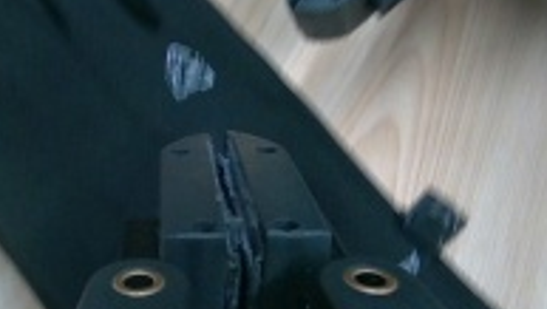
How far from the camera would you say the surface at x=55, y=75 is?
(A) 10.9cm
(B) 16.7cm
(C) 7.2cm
B
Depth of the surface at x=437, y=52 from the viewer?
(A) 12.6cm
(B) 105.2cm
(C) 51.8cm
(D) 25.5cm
D
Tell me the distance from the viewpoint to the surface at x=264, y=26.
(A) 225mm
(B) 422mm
A
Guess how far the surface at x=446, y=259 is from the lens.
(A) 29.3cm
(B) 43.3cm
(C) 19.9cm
C
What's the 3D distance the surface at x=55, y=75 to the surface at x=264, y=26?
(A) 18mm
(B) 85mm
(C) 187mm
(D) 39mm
B
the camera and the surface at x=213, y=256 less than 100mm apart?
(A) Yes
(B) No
A
